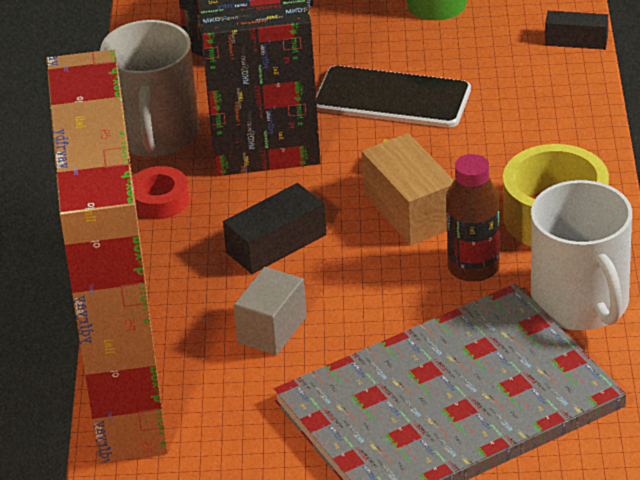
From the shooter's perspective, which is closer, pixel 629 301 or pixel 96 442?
pixel 96 442

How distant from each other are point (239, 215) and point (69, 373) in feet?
3.643

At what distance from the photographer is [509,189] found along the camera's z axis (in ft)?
7.375

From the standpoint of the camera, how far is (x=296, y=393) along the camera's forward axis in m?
2.105

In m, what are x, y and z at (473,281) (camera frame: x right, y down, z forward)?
(0.138, 0.037, 2.226)

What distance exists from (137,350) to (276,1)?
436mm

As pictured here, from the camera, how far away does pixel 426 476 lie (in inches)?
79.62

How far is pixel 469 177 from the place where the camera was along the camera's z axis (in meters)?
2.160

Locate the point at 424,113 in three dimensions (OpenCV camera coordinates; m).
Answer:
(0.102, -0.123, 2.407)

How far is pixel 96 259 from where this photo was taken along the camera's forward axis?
193.4 centimetres

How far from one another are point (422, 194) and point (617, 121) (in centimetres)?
25.8

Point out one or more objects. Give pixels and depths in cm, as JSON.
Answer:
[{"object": "box", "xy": [260, 84], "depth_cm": 229.8}, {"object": "mug", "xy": [155, 86], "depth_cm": 233.8}]

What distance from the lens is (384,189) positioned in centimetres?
227.8

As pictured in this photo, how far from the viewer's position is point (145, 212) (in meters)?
2.315

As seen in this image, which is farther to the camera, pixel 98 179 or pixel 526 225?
pixel 526 225

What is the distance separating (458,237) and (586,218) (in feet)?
0.376

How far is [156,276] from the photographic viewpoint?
225.5 centimetres

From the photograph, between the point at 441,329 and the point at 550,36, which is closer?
the point at 441,329
